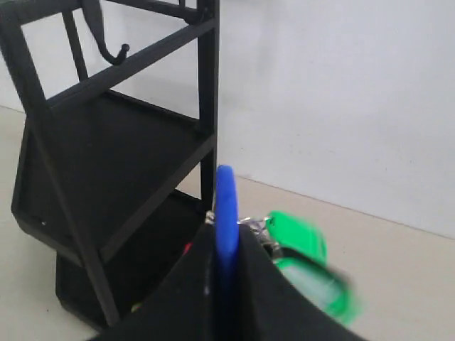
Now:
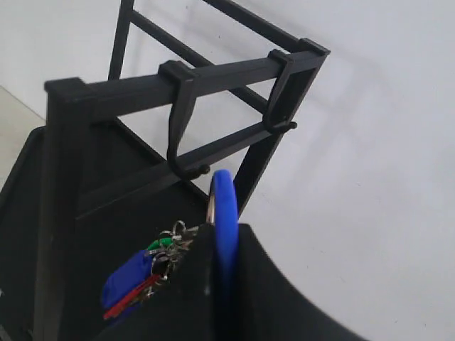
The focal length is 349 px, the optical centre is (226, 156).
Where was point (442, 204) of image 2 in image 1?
[379, 50]
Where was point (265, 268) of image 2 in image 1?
on the gripper
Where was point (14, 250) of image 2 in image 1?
[44, 194]
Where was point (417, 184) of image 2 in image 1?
[353, 41]
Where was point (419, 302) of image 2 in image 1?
[395, 144]
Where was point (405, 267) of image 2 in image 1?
[372, 119]
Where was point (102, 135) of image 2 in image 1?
[86, 101]
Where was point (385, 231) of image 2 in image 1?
[345, 94]
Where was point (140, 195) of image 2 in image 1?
[96, 92]
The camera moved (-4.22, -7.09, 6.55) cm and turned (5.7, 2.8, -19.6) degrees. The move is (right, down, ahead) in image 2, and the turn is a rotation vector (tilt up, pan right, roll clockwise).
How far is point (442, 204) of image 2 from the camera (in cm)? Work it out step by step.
In image 1: (379, 50)
Lens distortion: small
Without the rotation = (379, 50) rotated by (-5.7, -2.8, 19.6) degrees = (377, 140)
Shift in x = 377 - 442 = -65 px
Pixels from centre = 377 - 226 = 151 px
Depth = (focal length * move right - pixels from centre * move ahead) / shift = (349 * (-4.22) - 151 * 6.55) / (-65) = (-1472.78 - 989.05) / (-65) = -2461.83 / (-65) = 37.9 cm
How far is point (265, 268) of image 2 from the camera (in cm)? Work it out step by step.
In image 1: it moves with the camera, so can't triangulate
Depth by eye ~ 8.7 cm
